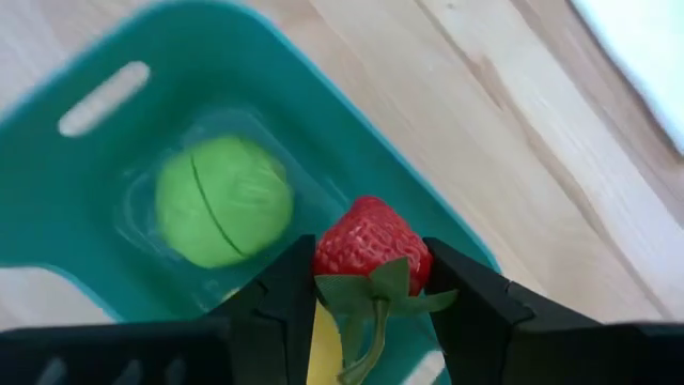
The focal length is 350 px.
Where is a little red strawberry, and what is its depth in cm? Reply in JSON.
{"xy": [370, 243], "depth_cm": 8.2}
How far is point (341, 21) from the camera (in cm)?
17.2
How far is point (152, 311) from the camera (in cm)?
13.3
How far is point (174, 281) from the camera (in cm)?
14.8
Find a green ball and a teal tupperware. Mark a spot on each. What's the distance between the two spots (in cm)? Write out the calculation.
Green ball: pixel (223, 200), depth ~ 11.9 cm
Teal tupperware: pixel (64, 231), depth ~ 11.8 cm
Offset across the image ~ 5.6 cm
Depth offset = 11.9 - 11.8 = 0.1 cm
Total distance = sqrt(offset across the image**2 + depth offset**2) = sqrt(5.6**2 + 0.1**2) = 5.6 cm
